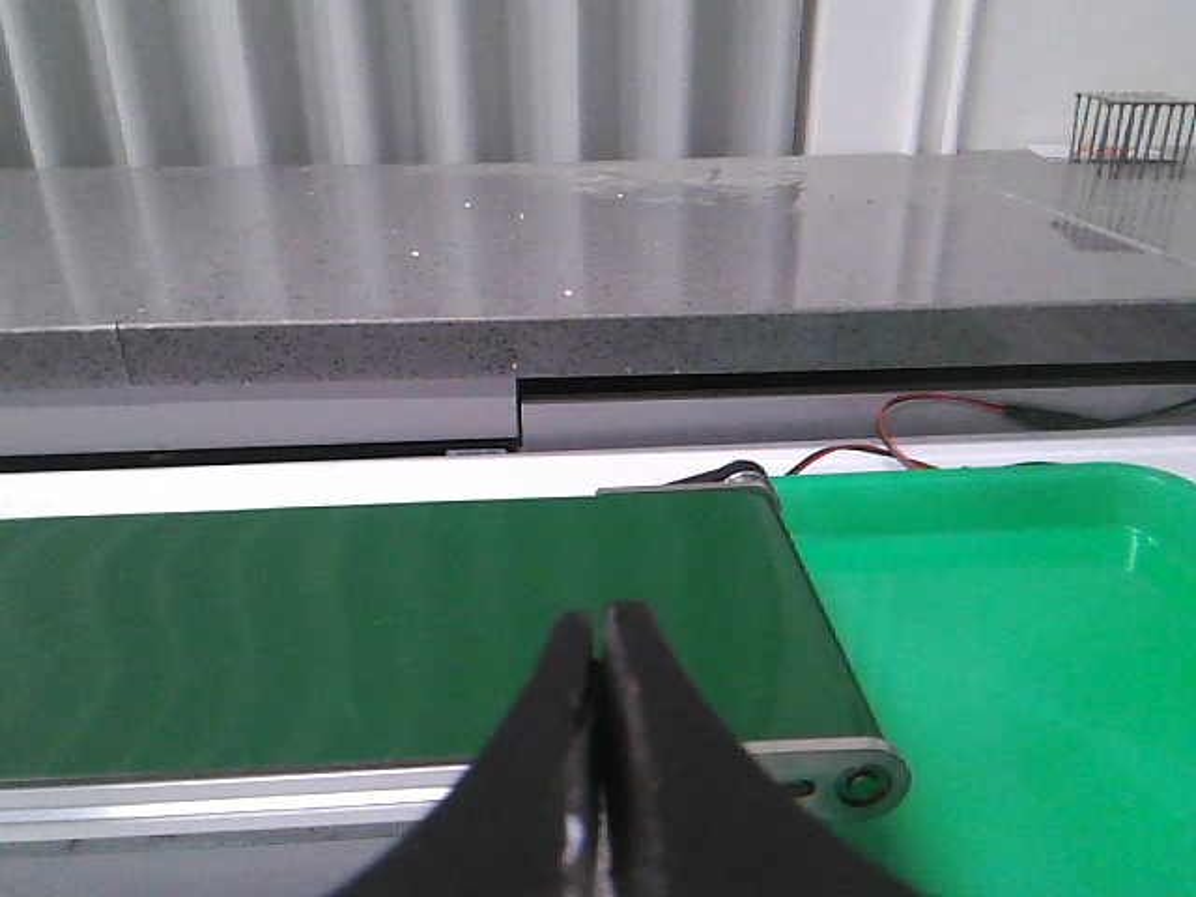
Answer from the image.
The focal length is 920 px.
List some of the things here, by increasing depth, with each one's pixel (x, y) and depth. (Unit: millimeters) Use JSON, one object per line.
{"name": "dark green board", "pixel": [172, 645], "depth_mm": 313}
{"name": "green tray", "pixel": [1025, 638], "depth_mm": 408}
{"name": "black wire rack", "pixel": [1137, 129], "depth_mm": 1019}

